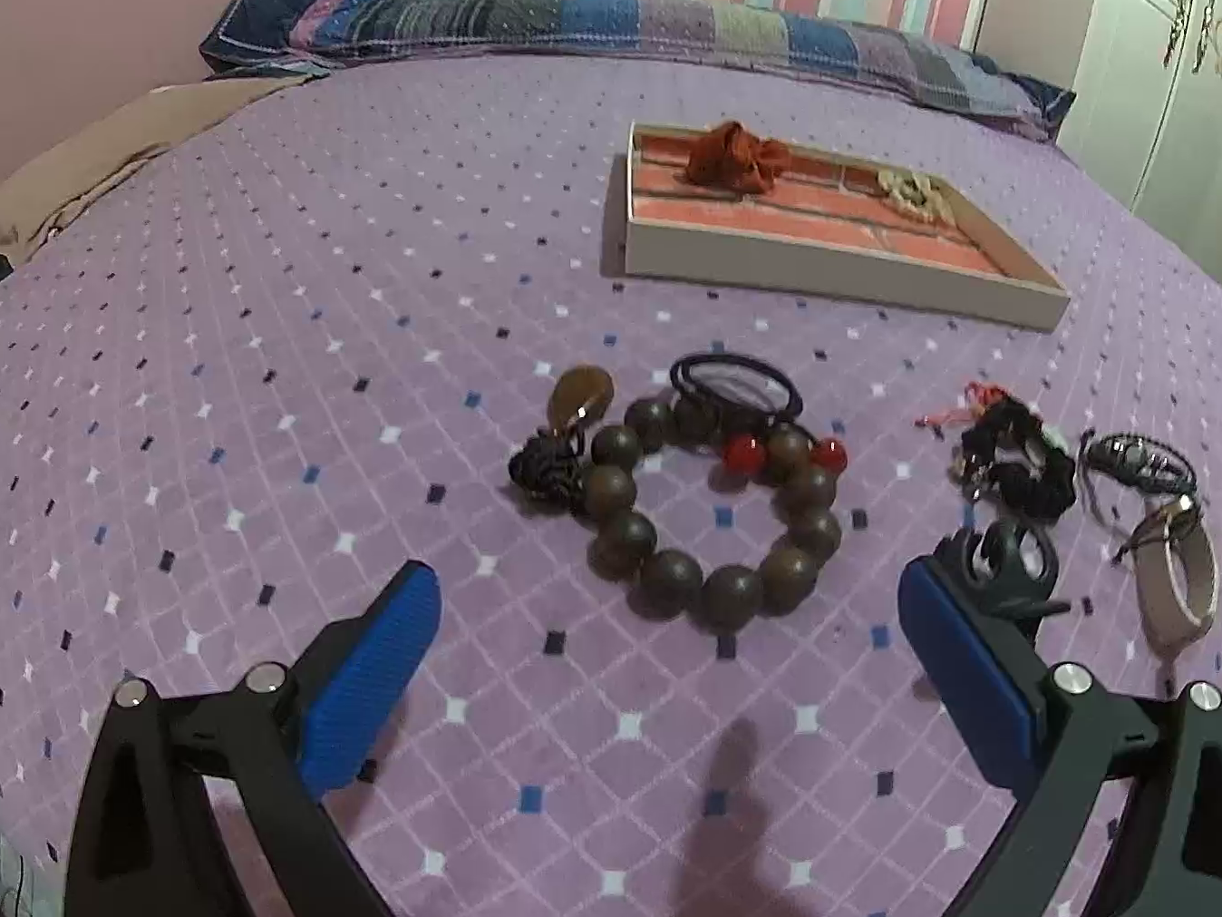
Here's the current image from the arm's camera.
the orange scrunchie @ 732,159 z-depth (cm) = 42.3
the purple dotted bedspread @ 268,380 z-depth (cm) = 21.6
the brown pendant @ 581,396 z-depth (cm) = 22.4
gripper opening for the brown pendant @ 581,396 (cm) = 2.7
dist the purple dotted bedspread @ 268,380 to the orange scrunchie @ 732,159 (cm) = 36.9
